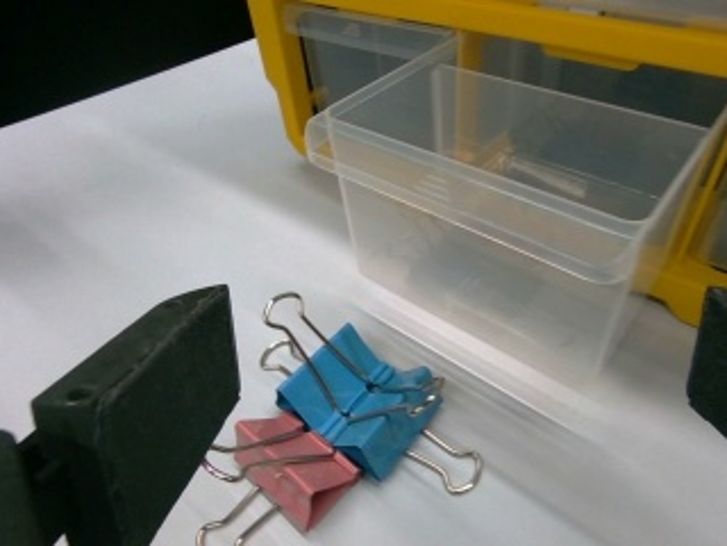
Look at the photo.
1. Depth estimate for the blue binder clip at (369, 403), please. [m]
0.197 m
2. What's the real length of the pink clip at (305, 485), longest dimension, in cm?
4.2 cm
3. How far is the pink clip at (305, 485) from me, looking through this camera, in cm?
16.1 cm
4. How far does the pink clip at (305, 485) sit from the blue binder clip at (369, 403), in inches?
1.7 in
